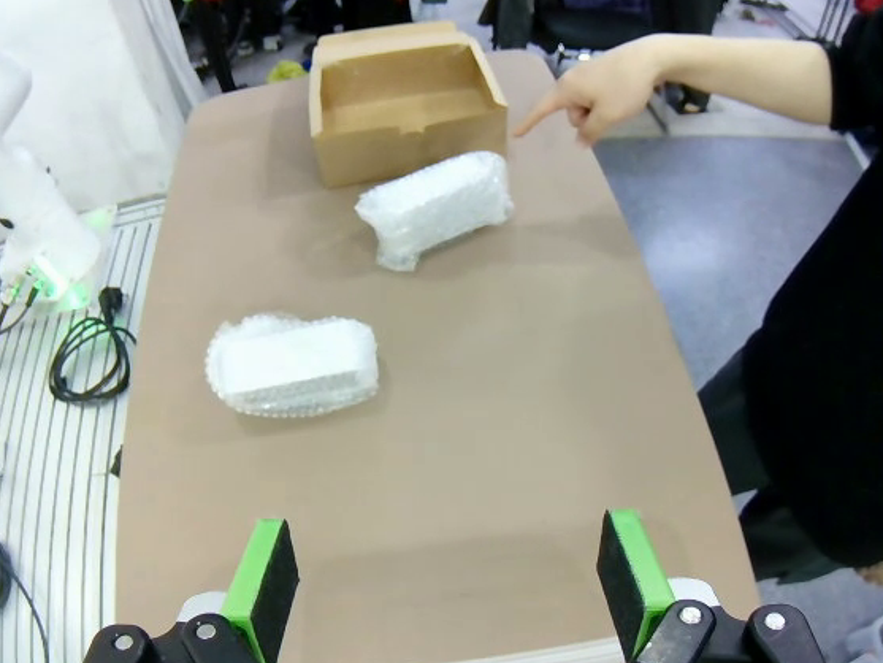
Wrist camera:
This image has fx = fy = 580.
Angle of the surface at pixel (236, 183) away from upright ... 90 deg
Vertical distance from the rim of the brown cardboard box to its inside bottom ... 8.7 centimeters
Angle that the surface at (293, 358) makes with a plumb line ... 77 deg
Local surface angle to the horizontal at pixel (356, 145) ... 88 deg
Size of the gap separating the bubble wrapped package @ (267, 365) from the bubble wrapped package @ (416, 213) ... 12.5 centimeters
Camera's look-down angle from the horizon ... 56 deg
